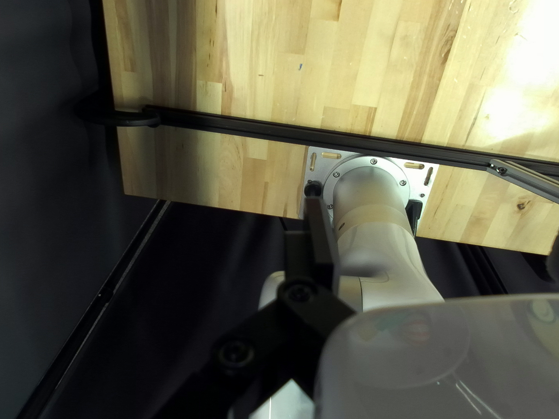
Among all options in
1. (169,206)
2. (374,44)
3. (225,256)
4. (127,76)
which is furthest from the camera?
(169,206)

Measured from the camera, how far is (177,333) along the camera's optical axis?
2.466ft

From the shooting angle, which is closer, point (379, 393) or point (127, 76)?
point (379, 393)

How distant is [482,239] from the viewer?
0.657 meters

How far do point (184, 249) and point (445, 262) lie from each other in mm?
561

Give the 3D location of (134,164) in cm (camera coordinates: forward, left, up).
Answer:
(64.1, 22.6, 7.1)

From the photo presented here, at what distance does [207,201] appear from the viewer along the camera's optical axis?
66.4 cm

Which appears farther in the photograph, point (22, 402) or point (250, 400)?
point (22, 402)

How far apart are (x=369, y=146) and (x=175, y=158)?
0.289 meters

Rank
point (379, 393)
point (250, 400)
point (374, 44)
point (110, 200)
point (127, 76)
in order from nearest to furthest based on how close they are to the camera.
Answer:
point (379, 393)
point (250, 400)
point (374, 44)
point (127, 76)
point (110, 200)

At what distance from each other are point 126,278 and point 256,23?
554mm

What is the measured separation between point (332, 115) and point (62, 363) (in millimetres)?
568

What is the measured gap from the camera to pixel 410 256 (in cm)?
40.4

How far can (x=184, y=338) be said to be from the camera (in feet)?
2.454

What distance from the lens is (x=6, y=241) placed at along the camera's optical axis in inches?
20.41

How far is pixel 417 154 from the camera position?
0.578 m

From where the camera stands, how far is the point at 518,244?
655 millimetres

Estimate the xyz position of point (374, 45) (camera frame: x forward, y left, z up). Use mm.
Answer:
(517, -118, 204)

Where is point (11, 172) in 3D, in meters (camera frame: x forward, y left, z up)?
(0.513, 0.337, 0.046)

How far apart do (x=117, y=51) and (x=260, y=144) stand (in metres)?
0.229

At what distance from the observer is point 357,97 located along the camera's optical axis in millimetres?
554

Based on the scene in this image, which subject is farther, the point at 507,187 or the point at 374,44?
the point at 507,187

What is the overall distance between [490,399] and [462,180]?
0.596 meters
